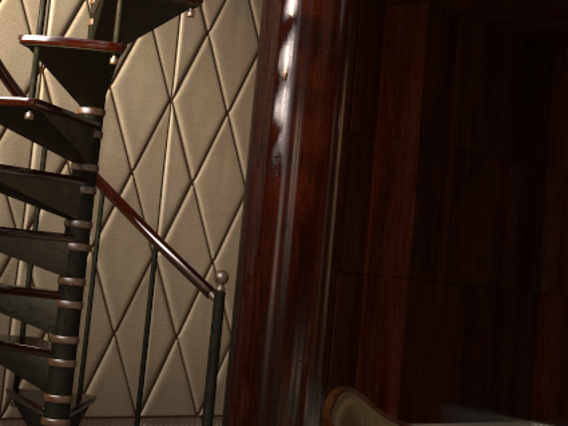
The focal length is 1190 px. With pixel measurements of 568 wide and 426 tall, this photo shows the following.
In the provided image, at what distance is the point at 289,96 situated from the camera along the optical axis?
3654 millimetres

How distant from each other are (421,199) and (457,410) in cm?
98

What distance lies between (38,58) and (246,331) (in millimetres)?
1099

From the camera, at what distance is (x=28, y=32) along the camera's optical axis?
156 inches

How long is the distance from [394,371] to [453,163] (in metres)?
0.96

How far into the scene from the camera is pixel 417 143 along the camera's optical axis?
5182 millimetres

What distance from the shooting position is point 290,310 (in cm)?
362

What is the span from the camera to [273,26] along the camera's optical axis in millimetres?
3707

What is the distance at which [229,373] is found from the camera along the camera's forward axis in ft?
12.2

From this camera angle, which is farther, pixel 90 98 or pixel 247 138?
pixel 247 138

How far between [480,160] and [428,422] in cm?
120

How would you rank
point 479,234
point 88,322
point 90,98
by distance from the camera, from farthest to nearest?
point 479,234 > point 88,322 > point 90,98

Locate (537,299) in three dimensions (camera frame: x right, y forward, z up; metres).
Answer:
(1.23, 5.92, -0.41)

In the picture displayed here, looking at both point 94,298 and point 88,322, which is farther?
point 94,298

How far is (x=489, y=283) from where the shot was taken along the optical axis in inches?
221

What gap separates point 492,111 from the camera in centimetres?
559

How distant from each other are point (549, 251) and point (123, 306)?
8.06 ft

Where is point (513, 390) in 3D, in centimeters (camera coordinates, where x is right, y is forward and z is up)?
(108, 578, -83)

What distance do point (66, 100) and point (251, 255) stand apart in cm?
94

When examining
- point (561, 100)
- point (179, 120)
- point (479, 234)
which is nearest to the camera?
point (179, 120)

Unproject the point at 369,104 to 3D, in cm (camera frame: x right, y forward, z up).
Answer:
(38, 530, 48)

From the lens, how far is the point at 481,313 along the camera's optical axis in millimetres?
5557

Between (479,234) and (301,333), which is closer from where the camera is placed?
(301,333)
